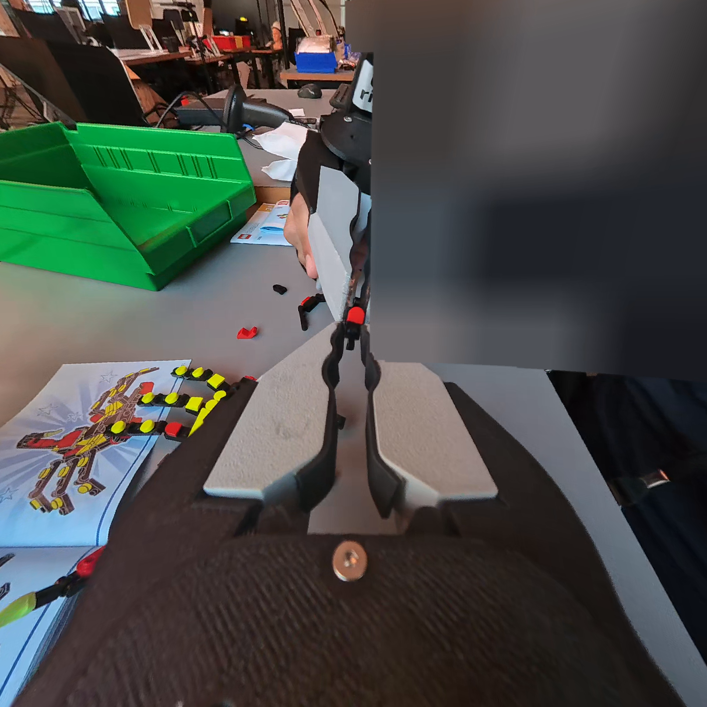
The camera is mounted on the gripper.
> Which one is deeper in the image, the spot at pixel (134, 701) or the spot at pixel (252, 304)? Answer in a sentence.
Comparing the spot at pixel (252, 304) with the spot at pixel (134, 701), the object at greater depth is the spot at pixel (252, 304).
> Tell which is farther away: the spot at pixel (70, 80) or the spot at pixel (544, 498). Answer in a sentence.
Comparing how far the spot at pixel (70, 80) and the spot at pixel (544, 498) are from the camera, the farther is the spot at pixel (70, 80).
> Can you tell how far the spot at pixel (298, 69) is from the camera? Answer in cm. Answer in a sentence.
The range from the camera to the spot at pixel (298, 69) is 205.1 cm.
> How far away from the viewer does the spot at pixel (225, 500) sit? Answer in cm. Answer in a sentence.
The z-distance from the camera to the spot at pixel (225, 500) is 6.3 cm.
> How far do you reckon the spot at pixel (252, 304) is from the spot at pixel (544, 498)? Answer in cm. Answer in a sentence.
The distance of the spot at pixel (252, 304) from the spot at pixel (544, 498) is about 28.7 cm.
